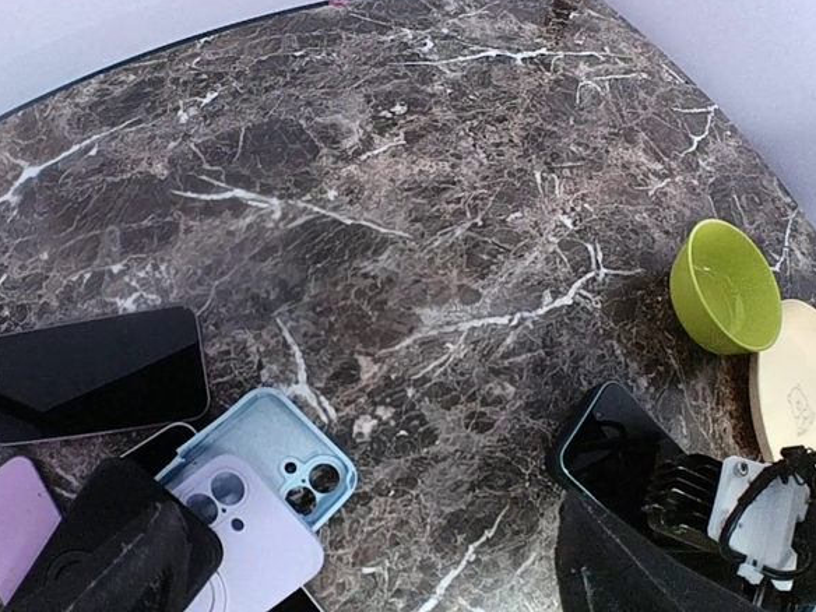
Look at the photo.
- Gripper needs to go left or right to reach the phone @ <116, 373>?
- Left.
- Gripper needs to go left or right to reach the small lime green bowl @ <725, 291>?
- Right.
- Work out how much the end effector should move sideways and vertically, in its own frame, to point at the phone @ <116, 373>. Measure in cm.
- Left by 14.6 cm / down by 6.5 cm.
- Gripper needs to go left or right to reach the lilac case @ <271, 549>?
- Left.
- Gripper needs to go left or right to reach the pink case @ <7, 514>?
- Left.
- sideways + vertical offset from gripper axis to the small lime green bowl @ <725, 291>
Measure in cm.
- Right by 30.7 cm / down by 5.6 cm.
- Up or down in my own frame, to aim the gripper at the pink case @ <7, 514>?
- Down.
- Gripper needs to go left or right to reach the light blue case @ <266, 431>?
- Left.
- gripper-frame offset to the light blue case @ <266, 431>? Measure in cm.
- Left by 5.3 cm / down by 8.3 cm / forward by 12.4 cm.
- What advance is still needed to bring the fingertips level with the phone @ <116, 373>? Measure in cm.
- About 14.3 cm.
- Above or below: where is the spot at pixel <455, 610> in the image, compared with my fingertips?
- Below.
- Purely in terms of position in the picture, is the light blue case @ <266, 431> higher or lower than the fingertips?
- Higher.
